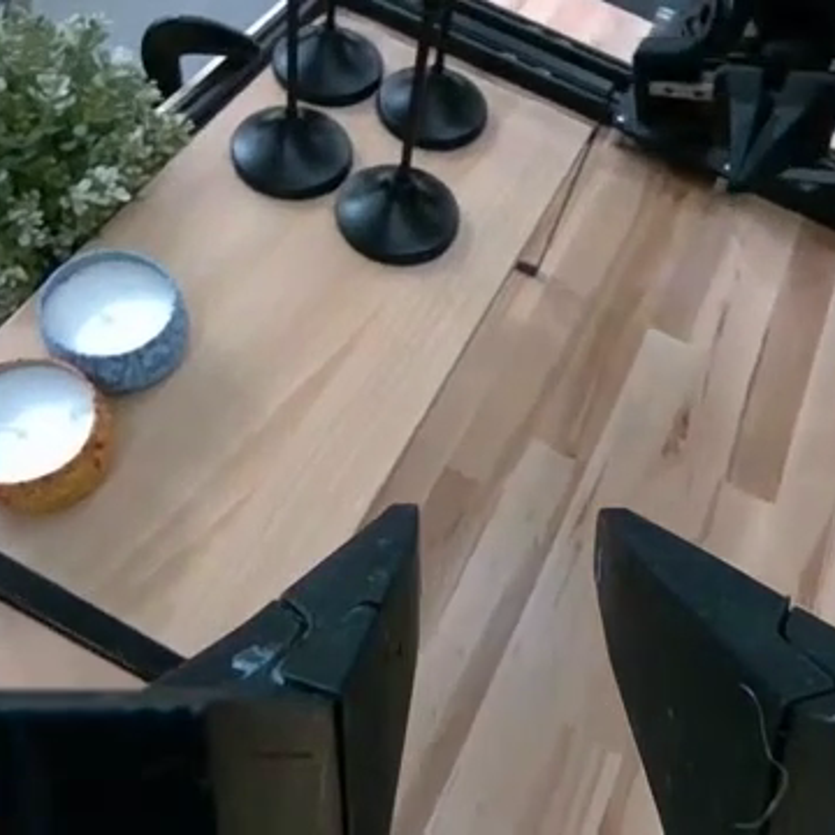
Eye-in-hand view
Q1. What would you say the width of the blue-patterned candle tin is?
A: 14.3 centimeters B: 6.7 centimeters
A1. B

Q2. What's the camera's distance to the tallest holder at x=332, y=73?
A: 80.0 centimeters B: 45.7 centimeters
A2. B

